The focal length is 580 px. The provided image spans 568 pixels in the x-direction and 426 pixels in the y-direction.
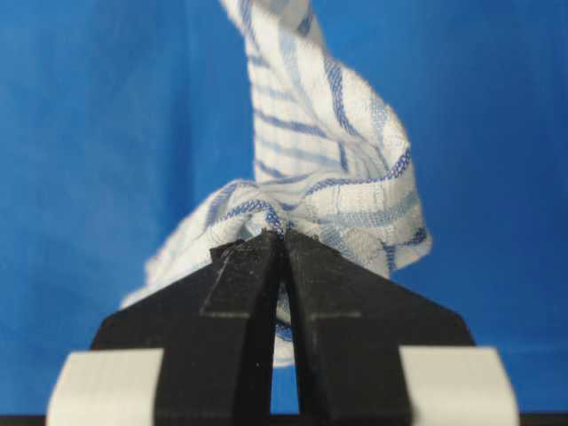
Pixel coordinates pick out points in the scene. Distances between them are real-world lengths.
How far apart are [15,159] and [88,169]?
0.184 feet

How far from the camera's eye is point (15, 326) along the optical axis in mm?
391

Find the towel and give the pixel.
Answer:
(328,186)

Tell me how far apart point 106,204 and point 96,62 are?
0.379ft

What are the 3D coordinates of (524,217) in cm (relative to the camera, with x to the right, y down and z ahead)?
(16.7, -0.2, 39.5)

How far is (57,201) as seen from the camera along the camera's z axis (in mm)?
414

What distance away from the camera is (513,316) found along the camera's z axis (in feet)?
1.234

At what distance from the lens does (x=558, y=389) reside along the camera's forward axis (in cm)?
36.2

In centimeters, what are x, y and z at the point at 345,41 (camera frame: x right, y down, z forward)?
(4.9, -13.7, 43.7)

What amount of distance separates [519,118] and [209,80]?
0.228 metres

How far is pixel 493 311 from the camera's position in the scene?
0.377 meters

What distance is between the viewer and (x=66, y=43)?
44.9cm

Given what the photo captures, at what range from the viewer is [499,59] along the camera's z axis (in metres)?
0.427

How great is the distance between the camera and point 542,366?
36.6 cm

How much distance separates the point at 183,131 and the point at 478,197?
8.50 inches
